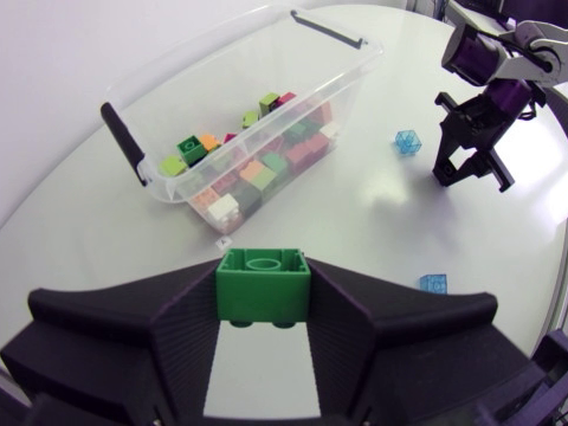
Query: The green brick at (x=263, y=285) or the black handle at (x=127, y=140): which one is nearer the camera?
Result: the green brick
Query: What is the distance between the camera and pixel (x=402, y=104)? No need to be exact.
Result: 18 in
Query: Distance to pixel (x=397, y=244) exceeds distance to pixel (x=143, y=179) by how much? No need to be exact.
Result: 6 in
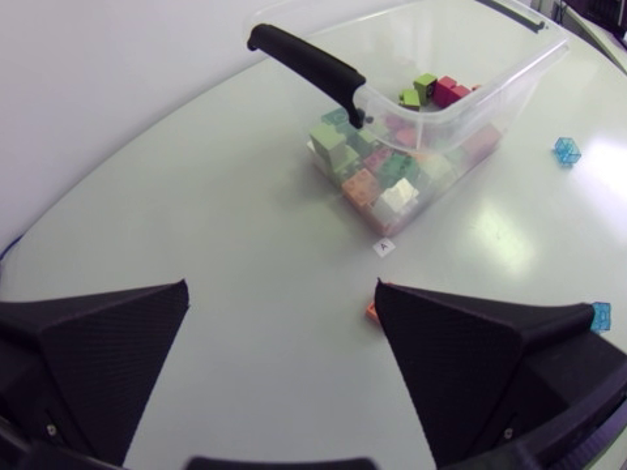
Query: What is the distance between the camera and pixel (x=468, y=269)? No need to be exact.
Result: 10 in
